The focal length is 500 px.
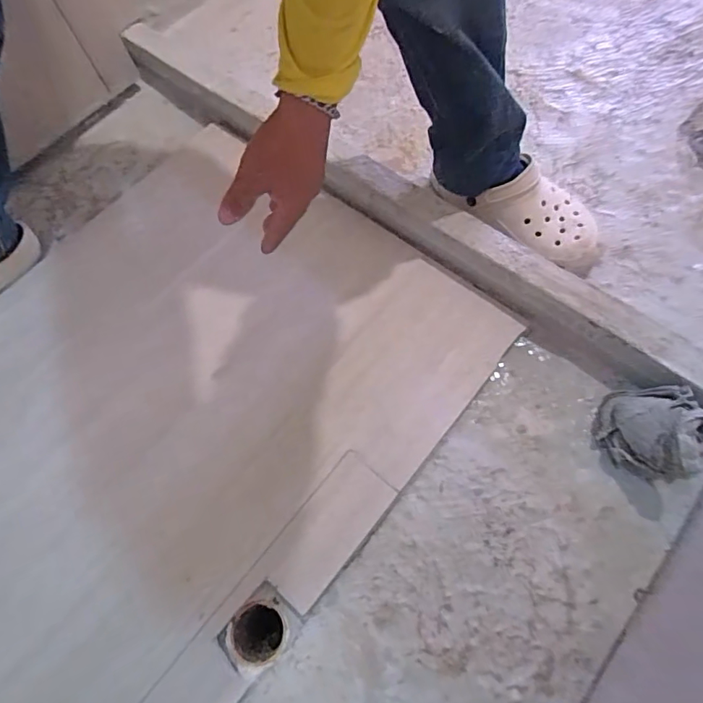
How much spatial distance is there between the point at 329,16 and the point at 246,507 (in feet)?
1.55

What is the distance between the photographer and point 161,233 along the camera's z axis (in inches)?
27.60

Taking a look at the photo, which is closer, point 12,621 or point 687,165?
point 12,621

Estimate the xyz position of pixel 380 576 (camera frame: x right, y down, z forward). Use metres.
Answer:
(0.031, 0.240, 0.538)

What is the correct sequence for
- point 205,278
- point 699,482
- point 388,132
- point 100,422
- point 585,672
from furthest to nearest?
point 388,132, point 205,278, point 100,422, point 699,482, point 585,672

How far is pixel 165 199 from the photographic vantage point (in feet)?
2.36

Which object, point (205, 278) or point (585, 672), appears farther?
point (205, 278)

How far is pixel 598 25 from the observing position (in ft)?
2.79

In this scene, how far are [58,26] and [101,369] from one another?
1.686 ft

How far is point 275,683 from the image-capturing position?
50.8 cm

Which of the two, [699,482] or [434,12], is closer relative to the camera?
[434,12]

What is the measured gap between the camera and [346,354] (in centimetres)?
61.5

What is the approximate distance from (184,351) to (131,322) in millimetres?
83

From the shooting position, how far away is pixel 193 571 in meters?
0.54

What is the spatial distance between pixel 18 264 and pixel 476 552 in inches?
28.39

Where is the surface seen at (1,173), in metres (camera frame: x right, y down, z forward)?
(-0.431, -0.220, 0.604)

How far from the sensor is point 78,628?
0.53m

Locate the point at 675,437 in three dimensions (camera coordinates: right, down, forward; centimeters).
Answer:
(31.0, 8.1, 47.8)

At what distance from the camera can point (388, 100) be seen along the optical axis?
0.81 meters

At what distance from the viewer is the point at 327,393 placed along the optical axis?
0.60 m

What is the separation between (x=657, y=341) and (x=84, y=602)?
26.67 inches

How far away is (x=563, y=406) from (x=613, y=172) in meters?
0.38

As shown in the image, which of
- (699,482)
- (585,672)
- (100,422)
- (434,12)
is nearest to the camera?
(434,12)
